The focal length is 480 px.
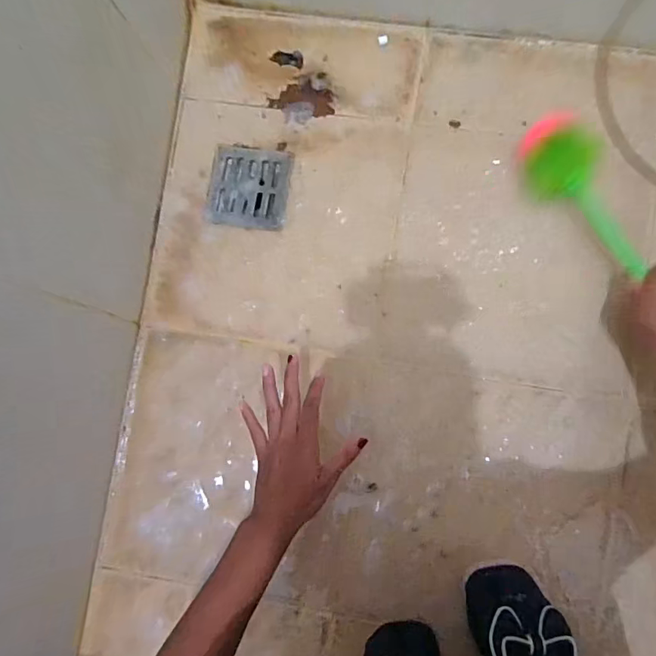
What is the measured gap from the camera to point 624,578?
1.533 ft

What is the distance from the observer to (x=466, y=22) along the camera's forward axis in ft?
2.000

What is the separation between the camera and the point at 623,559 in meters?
0.470

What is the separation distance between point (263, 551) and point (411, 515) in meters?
0.208

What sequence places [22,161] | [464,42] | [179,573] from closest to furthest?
[22,161], [179,573], [464,42]

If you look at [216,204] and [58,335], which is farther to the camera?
[216,204]

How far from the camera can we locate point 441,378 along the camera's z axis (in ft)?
1.803

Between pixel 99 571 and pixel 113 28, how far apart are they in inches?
23.43

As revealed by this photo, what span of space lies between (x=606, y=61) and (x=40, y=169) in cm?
61.7

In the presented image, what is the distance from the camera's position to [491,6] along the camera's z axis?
1.937 ft

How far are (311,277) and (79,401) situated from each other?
0.293 m

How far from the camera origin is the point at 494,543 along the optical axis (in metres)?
0.496

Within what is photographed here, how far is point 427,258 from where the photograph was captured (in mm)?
575

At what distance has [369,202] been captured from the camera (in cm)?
60.4

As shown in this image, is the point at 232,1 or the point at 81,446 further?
the point at 232,1

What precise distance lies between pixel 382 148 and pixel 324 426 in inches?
13.74

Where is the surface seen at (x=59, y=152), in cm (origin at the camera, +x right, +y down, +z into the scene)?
(-24.9, -16.0, 51.3)

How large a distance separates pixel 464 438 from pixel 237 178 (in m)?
0.428

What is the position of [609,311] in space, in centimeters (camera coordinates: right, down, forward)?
(32.6, -1.7, 52.2)

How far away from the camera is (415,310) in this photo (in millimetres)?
568

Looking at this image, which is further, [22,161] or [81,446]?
[81,446]

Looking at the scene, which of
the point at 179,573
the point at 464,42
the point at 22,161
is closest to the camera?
the point at 22,161

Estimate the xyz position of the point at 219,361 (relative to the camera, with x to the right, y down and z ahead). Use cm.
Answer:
(-12.7, 4.6, 59.8)
